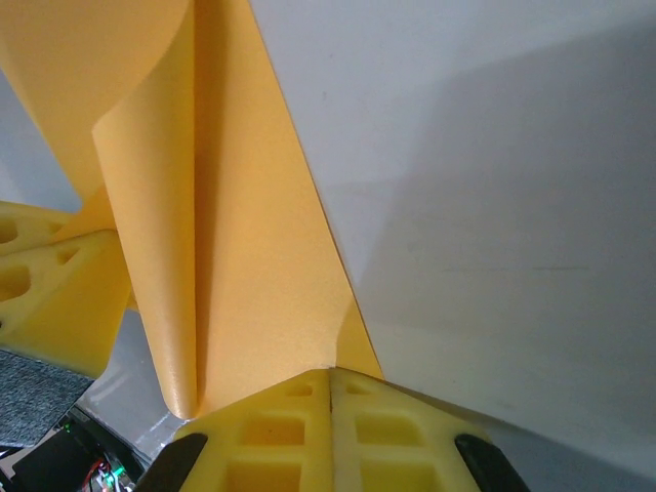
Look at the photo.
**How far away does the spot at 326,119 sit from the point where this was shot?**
6.1 cm from the camera.

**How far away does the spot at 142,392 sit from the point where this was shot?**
22.1 cm from the camera.

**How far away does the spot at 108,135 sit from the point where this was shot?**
6.8 cm from the camera.

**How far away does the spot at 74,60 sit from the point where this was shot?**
9.9 cm from the camera.

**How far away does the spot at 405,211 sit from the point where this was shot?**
6.0 cm from the camera.

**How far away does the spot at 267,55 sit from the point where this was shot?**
6.2 cm from the camera.

